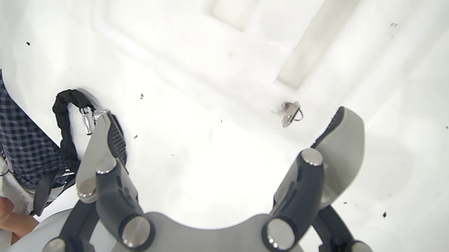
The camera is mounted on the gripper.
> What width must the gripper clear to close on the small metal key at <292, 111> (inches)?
about 0.7 inches
